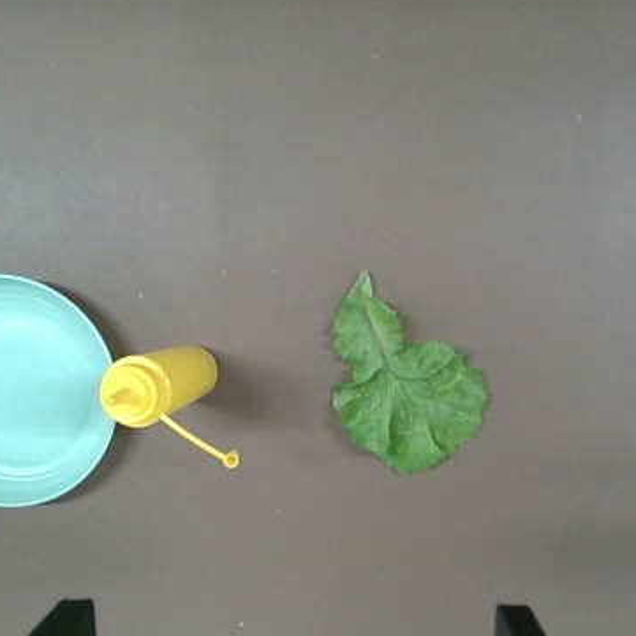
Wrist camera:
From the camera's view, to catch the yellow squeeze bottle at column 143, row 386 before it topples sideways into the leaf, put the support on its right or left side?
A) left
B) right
B)
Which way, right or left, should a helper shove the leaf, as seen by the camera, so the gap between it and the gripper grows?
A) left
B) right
B)
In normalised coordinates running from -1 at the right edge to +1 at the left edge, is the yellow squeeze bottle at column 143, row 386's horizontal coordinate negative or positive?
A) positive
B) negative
A)
